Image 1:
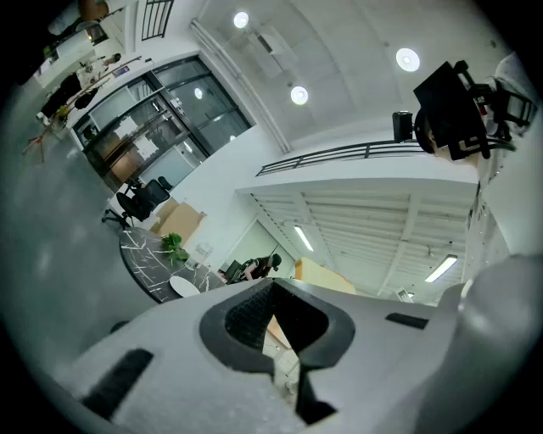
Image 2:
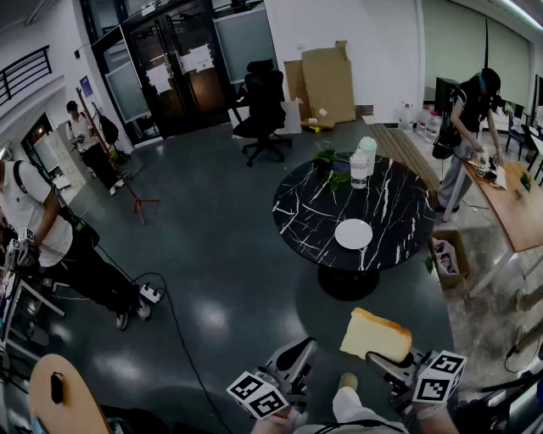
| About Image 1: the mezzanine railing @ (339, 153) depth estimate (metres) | 2.29 |
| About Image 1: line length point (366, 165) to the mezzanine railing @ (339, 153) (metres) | 1.07 |
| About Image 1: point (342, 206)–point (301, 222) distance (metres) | 1.33 |
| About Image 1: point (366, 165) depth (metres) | 1.41 |
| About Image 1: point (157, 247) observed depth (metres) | 0.58 |
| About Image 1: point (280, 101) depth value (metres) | 3.06 |
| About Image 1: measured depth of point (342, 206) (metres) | 2.24 |
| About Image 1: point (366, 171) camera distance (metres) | 1.35 |
